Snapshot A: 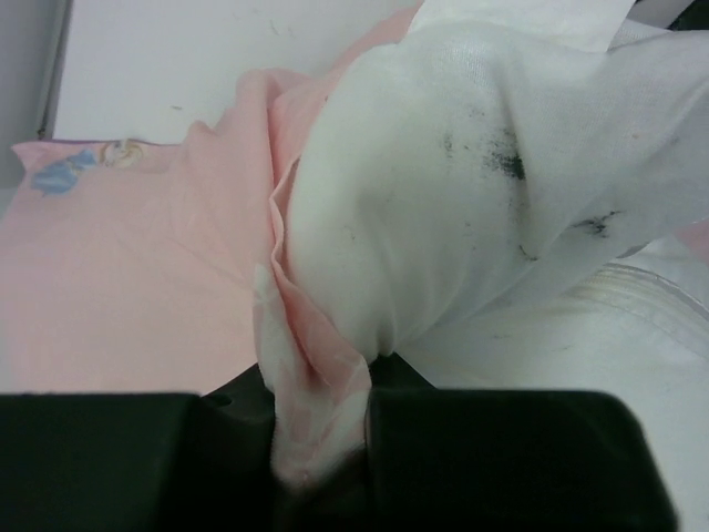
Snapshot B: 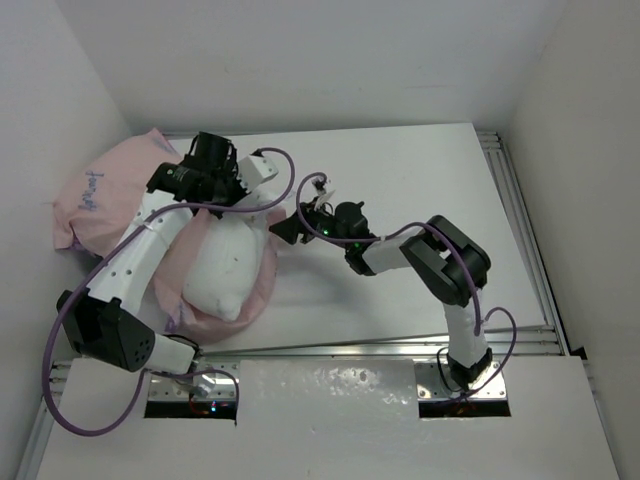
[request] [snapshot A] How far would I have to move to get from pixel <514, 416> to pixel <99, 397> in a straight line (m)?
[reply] 0.033 meters.
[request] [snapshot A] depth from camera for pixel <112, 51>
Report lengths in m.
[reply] 0.429 meters.
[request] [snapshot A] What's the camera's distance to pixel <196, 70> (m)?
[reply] 0.395 meters.
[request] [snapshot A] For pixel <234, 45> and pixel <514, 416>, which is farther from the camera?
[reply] Pixel <234, 45>.
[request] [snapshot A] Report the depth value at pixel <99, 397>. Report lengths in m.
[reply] 0.034 meters.
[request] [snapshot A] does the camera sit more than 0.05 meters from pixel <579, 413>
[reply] No.
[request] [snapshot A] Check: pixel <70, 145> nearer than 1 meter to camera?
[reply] Yes.
